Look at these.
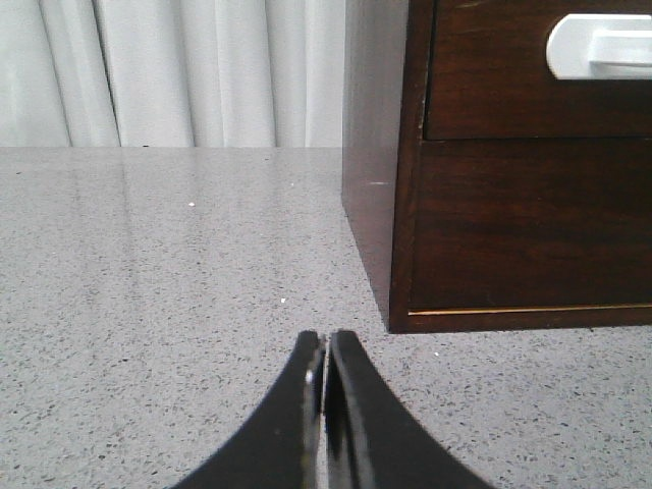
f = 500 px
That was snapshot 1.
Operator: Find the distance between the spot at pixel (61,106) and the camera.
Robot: About 0.730 metres
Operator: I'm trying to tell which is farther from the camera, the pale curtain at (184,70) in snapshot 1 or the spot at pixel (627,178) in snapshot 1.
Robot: The pale curtain at (184,70) in snapshot 1
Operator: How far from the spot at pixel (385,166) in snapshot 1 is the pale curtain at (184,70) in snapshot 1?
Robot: About 0.531 metres
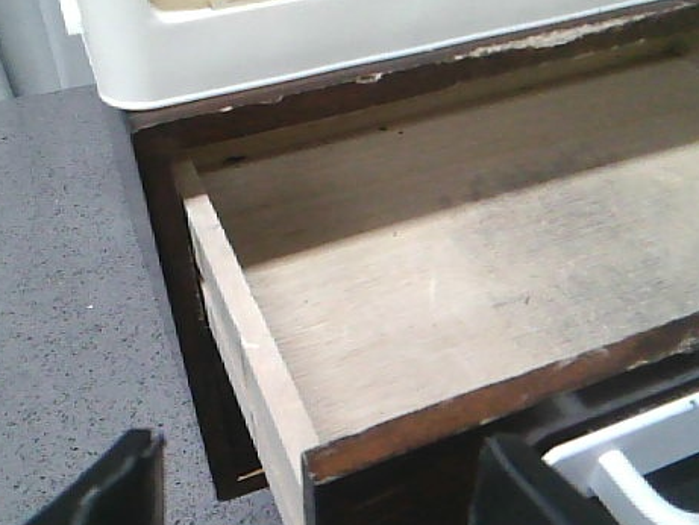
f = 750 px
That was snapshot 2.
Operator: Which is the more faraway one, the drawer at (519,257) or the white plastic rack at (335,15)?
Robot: The drawer
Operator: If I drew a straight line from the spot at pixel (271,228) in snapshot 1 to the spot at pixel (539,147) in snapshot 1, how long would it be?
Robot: About 0.255 metres
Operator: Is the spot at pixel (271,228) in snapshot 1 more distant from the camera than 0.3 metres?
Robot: Yes
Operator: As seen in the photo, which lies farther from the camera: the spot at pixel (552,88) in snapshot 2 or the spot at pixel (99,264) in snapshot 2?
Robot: The spot at pixel (99,264) in snapshot 2
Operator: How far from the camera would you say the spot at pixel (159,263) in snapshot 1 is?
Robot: About 0.388 metres
